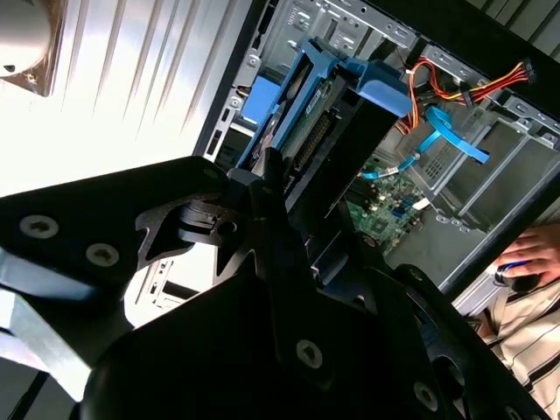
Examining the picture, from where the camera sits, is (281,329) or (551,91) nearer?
(281,329)

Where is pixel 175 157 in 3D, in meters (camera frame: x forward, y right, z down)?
(0.514, -0.154, -0.076)

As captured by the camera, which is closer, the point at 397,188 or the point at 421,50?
the point at 421,50

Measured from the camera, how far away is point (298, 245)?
0.316 feet

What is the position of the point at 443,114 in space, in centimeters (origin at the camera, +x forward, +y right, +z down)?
(35.0, 16.7, -9.6)

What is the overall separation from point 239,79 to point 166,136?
0.237 metres

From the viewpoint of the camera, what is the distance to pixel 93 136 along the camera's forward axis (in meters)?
0.495

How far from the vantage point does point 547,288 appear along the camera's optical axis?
2.173 ft

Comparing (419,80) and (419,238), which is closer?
(419,80)

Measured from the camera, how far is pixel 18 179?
0.529 meters

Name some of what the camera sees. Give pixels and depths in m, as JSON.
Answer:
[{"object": "disk", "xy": [319, 131], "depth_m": 0.135}]

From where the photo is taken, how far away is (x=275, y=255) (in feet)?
0.287

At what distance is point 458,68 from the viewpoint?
296mm

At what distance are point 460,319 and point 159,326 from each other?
93 millimetres

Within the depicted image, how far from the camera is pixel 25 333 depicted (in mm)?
68

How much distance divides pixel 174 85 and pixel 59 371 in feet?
1.481

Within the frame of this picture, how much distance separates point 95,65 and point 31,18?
77 mm

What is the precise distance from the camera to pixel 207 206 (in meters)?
0.109
